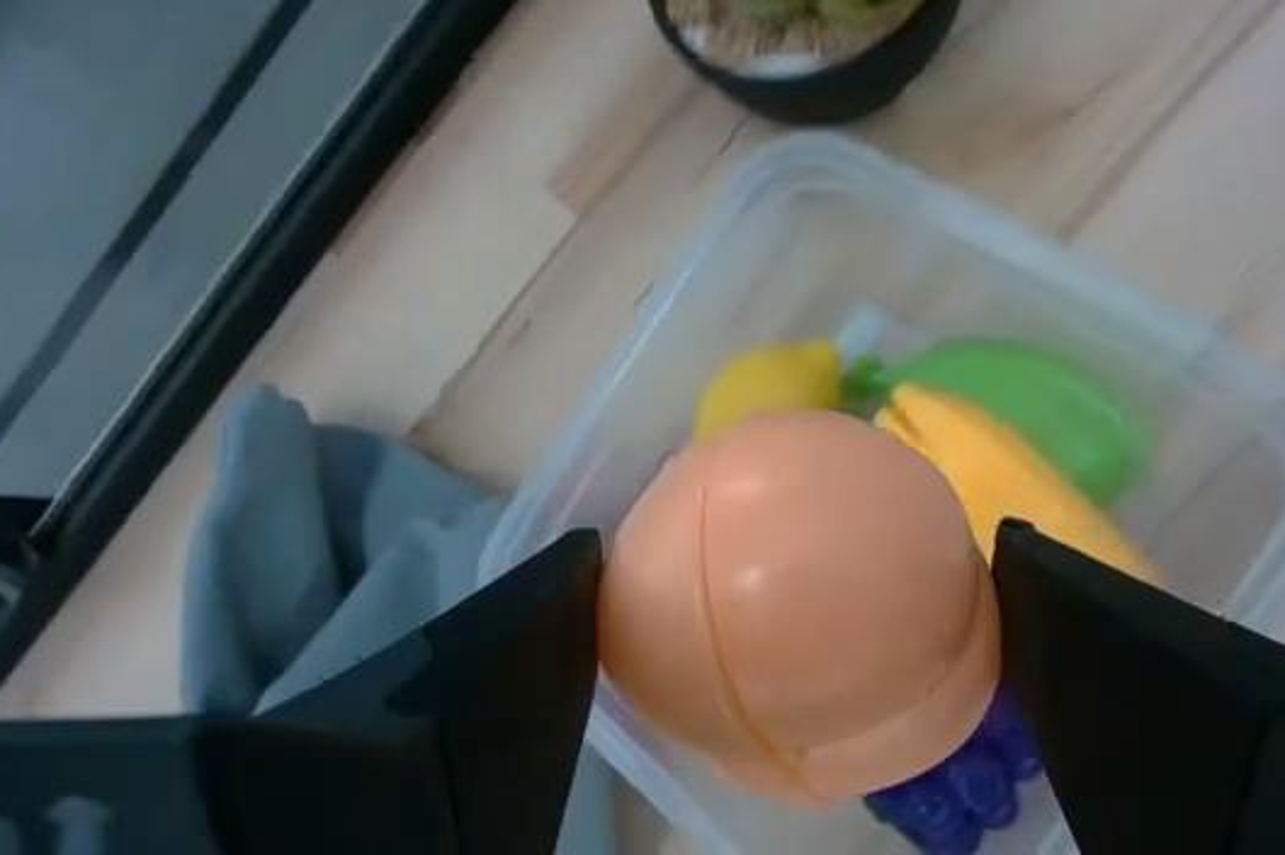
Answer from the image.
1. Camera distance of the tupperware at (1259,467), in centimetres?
Its depth is about 22.6 cm.
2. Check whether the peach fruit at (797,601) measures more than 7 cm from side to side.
no
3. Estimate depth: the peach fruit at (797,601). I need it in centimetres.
Depth: 8.8 cm.
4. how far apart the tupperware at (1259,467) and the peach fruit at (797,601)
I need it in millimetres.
202 mm or so.
